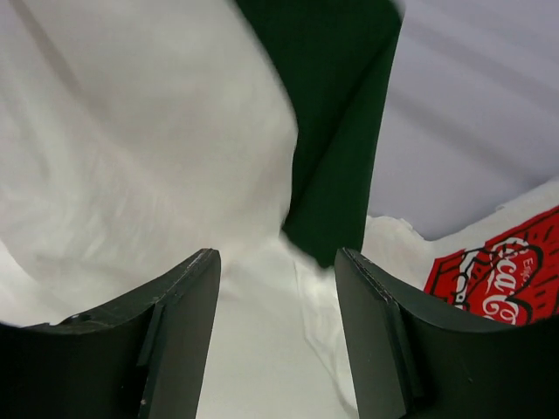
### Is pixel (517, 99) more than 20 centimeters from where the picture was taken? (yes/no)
yes

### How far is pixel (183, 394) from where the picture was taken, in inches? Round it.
4 inches

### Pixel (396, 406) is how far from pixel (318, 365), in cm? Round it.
45 centimeters

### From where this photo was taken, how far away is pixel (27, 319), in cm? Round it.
42 centimeters

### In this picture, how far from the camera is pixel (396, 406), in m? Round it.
0.07 meters

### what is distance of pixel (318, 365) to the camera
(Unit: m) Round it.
0.48 meters

